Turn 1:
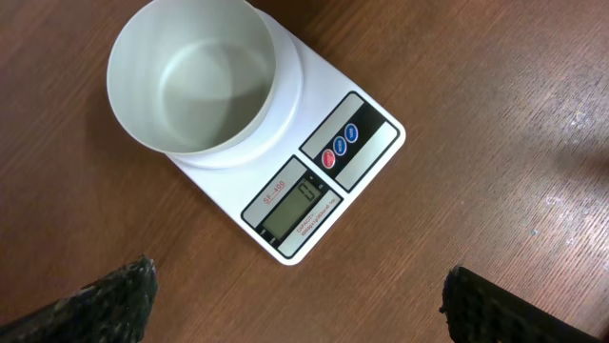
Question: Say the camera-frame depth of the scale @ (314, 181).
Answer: 255 mm

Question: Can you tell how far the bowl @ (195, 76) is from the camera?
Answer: 253 mm

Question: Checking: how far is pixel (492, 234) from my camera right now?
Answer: 255 mm

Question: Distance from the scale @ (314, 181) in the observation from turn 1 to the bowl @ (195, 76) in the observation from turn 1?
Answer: 130 mm

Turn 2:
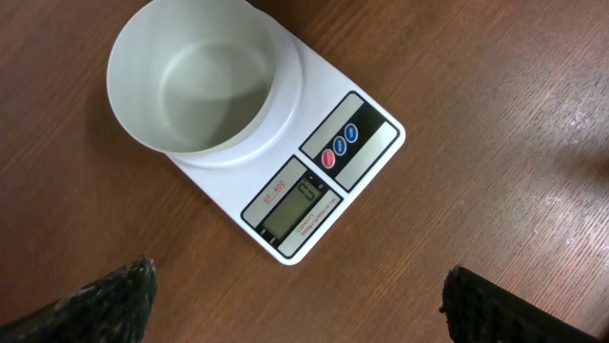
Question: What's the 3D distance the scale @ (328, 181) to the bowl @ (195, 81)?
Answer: 137 mm

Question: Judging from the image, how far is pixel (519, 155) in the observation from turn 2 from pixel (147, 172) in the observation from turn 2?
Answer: 333 mm

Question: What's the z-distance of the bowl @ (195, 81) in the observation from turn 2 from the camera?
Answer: 253 mm

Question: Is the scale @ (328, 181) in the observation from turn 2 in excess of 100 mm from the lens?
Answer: Yep

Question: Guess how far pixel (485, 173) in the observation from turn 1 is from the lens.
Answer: 262 mm

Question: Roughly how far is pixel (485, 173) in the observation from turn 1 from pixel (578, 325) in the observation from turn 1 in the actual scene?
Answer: 135 mm

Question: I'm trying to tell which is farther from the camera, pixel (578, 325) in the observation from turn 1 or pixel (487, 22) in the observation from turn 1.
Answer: Pixel (487, 22) in the observation from turn 1

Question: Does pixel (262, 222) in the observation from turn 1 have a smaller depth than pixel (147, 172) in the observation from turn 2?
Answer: Yep

